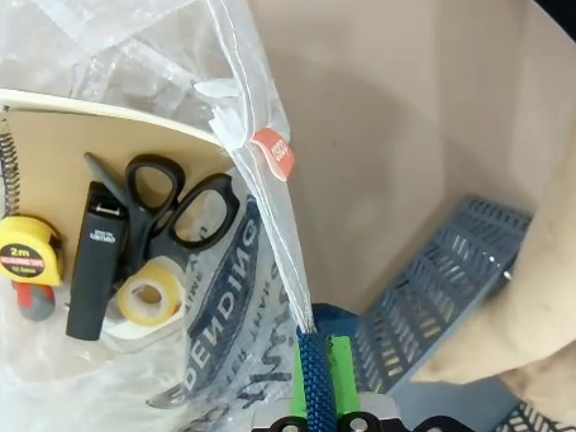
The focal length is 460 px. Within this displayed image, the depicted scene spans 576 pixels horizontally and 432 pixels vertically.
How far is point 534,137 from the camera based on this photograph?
13.55 inches

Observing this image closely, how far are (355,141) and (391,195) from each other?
5.2 cm

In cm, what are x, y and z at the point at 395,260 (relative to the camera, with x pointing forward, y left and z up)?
(36.9, -8.8, -3.5)

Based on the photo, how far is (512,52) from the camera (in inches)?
13.09

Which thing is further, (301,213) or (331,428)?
(301,213)

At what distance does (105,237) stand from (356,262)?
0.754 feet

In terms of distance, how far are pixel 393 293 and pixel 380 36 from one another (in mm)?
201

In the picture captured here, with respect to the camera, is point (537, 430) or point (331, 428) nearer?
point (331, 428)

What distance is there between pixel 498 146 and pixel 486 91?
0.147 feet

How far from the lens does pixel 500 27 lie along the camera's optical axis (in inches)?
12.96

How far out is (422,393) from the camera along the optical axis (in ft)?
1.210

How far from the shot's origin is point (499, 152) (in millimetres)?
349

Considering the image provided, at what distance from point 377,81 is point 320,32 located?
5.8 cm

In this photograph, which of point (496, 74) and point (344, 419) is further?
point (496, 74)

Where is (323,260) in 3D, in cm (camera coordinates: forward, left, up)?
(37.2, -2.9, -3.6)

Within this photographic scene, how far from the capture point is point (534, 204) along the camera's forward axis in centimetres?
35.4

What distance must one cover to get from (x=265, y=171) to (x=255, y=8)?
0.891 feet

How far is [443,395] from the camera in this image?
14.62 inches

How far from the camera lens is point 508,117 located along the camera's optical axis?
0.343 metres

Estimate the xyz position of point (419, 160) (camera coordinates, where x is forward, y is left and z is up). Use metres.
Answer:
(0.354, -0.104, 0.045)

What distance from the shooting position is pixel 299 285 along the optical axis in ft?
0.383
